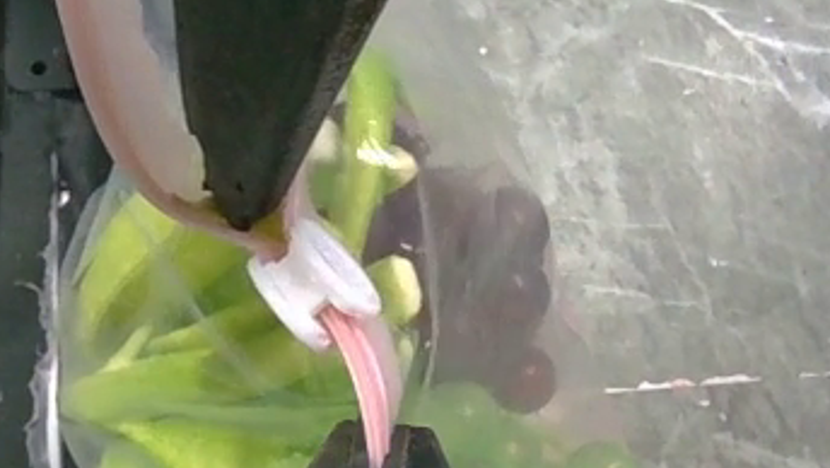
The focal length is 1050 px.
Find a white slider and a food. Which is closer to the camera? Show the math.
White slider: at (314, 281), depth ≈ 13.4 cm
Food: at (208, 401), depth ≈ 18.4 cm
Compare the depths: 13.4 < 18.4
Answer: white slider
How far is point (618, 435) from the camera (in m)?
0.420
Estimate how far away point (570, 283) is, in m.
0.432
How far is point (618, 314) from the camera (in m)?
0.430
